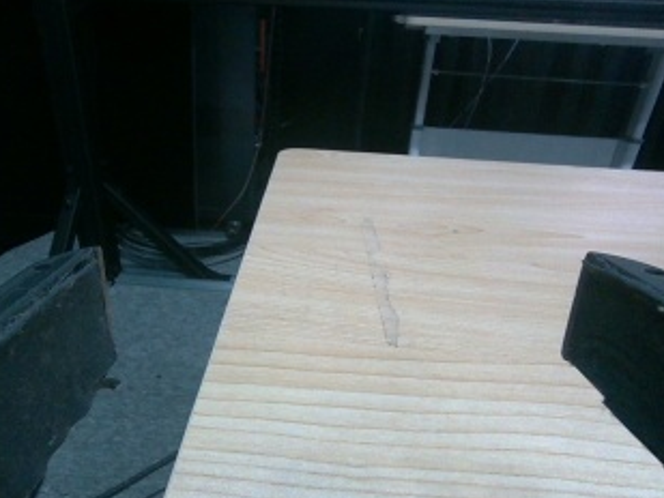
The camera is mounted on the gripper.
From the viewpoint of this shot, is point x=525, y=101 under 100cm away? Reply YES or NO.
NO.
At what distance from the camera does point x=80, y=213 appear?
110.1cm.
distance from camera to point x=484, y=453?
17.2cm.
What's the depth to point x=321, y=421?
17.7cm.
